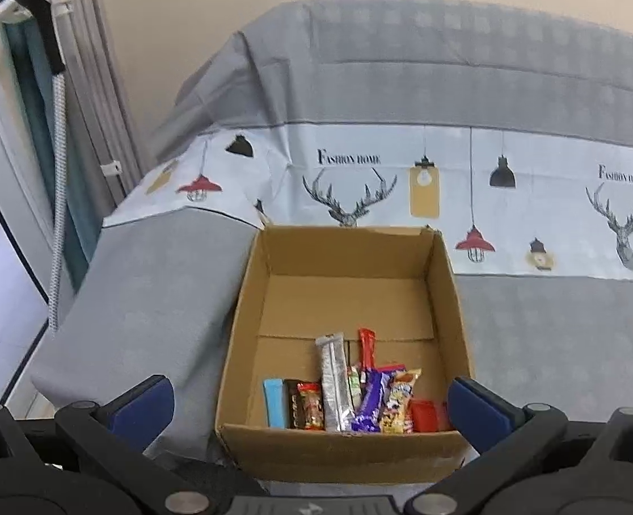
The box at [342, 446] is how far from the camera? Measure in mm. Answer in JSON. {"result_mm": 415}
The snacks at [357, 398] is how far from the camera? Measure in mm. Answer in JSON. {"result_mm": 506}
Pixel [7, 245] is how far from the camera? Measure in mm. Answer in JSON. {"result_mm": 1756}
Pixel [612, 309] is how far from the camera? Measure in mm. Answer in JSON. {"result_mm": 645}
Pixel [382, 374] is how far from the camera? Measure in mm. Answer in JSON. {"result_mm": 531}
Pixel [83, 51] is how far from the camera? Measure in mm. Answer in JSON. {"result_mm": 825}
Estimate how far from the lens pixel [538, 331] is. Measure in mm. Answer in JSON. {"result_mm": 633}
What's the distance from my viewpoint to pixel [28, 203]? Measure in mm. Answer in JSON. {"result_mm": 996}
